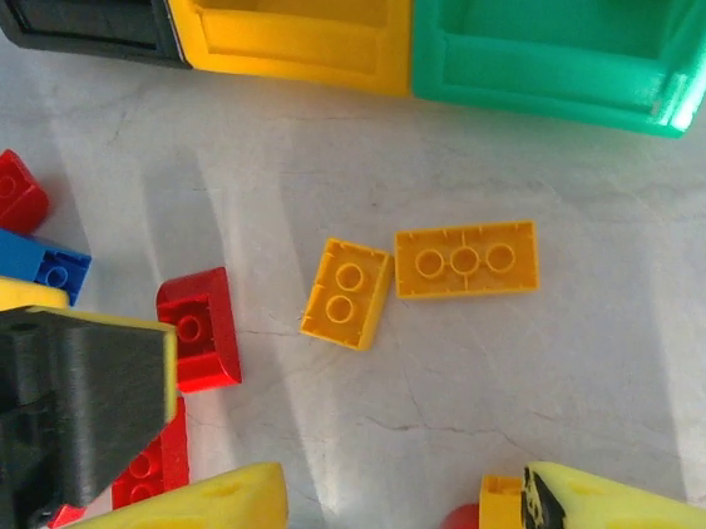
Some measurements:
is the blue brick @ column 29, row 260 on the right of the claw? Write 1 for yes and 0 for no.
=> 0
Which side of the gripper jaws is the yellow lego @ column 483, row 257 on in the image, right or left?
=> right
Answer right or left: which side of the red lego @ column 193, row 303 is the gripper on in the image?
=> right
